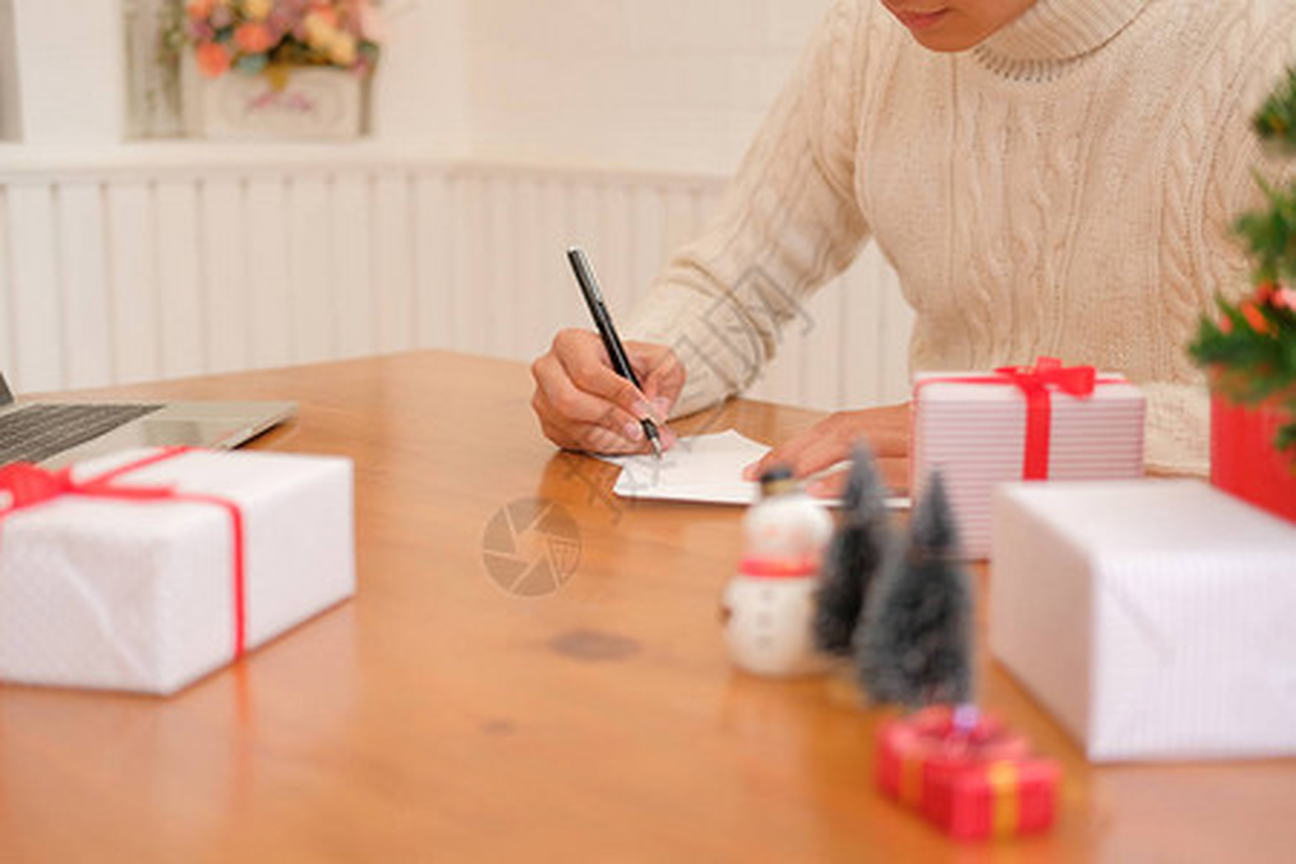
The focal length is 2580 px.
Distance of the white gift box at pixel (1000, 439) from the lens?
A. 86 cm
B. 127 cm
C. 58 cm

B

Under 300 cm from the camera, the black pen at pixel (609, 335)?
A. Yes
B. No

A

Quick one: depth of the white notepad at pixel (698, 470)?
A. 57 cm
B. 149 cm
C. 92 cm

B

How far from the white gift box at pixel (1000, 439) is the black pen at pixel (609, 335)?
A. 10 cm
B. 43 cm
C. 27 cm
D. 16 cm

B

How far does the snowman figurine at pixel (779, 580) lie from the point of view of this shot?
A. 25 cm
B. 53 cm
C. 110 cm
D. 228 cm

C

